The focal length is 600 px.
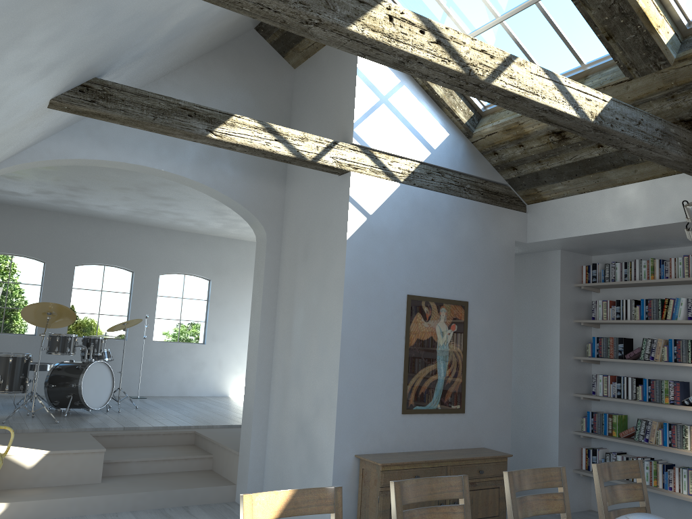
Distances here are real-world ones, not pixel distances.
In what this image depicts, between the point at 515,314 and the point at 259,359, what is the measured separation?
304cm

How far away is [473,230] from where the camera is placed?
232 inches

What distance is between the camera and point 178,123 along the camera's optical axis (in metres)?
4.40

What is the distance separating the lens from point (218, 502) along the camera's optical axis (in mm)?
5857

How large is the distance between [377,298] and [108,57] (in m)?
2.78

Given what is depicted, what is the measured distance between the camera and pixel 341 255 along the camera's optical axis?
5125 millimetres

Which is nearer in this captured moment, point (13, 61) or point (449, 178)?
point (13, 61)

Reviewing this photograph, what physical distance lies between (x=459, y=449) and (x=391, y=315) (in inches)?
56.3

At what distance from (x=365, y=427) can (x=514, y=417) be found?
2526 millimetres

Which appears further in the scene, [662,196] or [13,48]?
[662,196]

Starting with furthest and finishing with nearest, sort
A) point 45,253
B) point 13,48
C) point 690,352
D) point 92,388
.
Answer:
1. point 45,253
2. point 92,388
3. point 690,352
4. point 13,48

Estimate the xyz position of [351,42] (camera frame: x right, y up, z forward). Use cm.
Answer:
(3, 107, 296)

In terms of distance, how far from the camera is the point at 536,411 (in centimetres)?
655

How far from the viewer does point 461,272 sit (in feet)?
18.9

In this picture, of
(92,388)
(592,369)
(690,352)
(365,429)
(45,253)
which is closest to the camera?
(365,429)

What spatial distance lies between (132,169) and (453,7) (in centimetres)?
325

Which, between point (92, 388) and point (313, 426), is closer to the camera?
point (313, 426)

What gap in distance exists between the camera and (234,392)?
1113 cm

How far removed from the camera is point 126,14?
325cm

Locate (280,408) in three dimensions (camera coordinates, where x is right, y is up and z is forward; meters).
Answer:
(-0.63, -1.43, 5.74)

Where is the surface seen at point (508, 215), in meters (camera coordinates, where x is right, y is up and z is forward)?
(1.67, 0.46, 6.16)

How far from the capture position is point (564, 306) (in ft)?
21.4

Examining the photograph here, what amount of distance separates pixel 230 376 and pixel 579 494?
6639 millimetres
